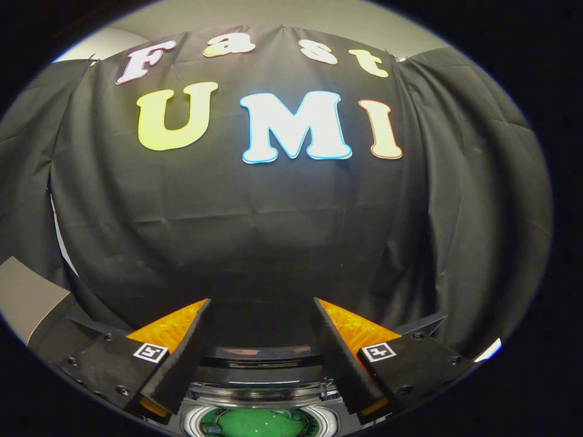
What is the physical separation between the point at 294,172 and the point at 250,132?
0.21 meters

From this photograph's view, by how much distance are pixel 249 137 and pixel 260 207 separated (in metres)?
0.27

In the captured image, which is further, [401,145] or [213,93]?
[401,145]

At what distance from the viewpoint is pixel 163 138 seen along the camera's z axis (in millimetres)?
541

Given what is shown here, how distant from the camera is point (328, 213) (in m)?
0.68

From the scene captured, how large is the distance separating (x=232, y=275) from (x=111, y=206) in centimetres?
57.6

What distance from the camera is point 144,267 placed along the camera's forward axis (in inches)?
23.88

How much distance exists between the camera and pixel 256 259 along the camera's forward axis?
0.67m

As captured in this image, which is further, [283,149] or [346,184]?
[346,184]

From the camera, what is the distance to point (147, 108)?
19.32 inches

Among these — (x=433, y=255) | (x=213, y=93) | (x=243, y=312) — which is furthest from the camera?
(x=243, y=312)

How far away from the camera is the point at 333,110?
2.054 feet

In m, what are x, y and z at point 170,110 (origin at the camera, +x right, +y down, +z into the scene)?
(-0.423, -0.468, 0.526)

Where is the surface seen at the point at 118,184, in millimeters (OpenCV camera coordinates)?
(-627, -156, 519)

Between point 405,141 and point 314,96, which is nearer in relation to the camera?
point 314,96

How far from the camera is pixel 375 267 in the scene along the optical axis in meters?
0.80

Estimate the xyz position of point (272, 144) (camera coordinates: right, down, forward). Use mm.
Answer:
(-54, -281, 610)

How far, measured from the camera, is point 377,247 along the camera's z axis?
2.540 feet

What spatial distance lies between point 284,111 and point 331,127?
177 mm

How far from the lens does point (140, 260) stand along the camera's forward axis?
1.964 ft

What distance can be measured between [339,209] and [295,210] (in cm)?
16.2

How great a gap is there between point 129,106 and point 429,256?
4.519 ft

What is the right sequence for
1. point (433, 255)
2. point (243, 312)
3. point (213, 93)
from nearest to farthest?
1. point (213, 93)
2. point (433, 255)
3. point (243, 312)
